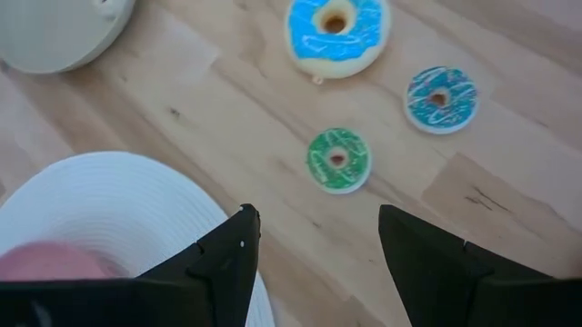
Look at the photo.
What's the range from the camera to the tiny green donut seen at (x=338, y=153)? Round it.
That's 0.22 m.
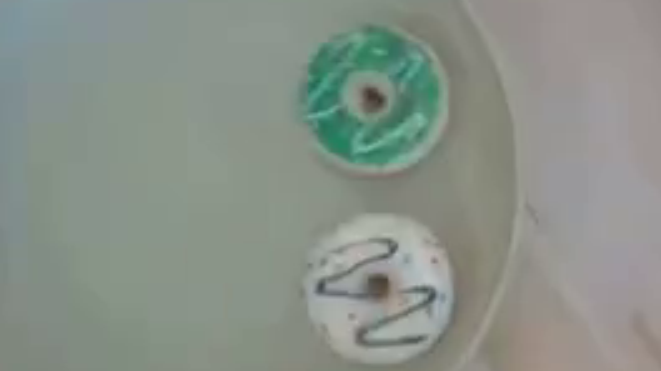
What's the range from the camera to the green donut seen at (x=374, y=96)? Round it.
That's 0.26 m.
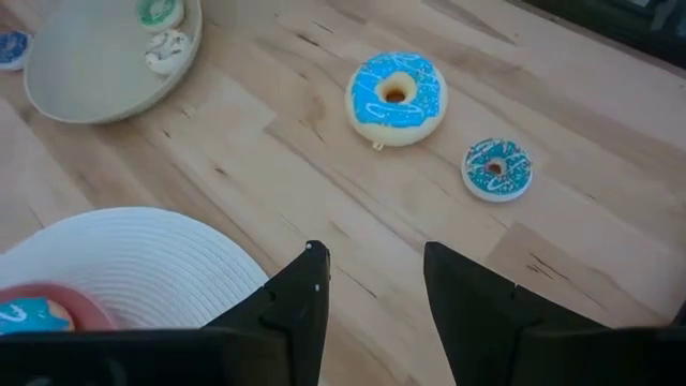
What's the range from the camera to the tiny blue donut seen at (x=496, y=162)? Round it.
That's 0.26 m.
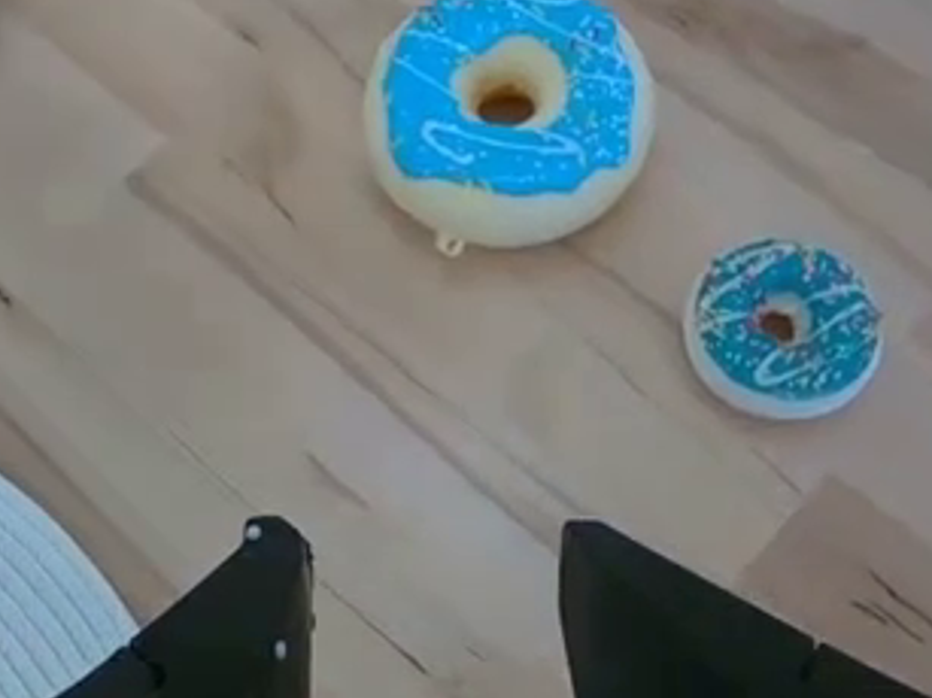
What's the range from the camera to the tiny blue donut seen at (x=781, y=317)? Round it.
That's 0.26 m.
